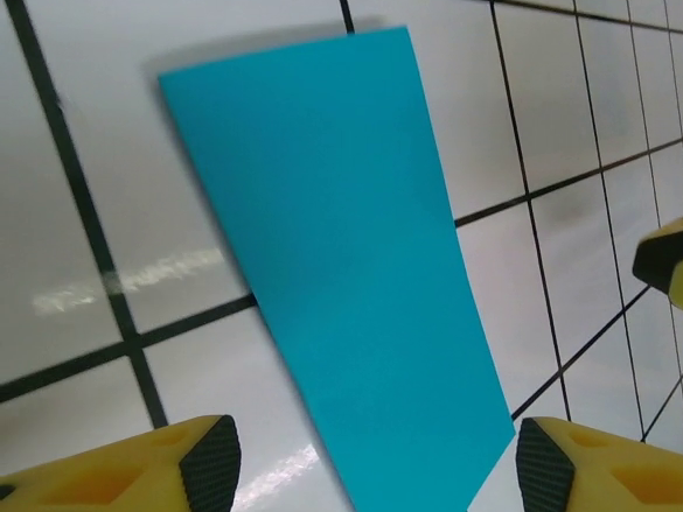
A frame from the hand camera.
Input: Is the thin teal-blue paper sheet at pixel x=309, y=141 leftward or rightward of the gripper?
a: left b: right
Output: a
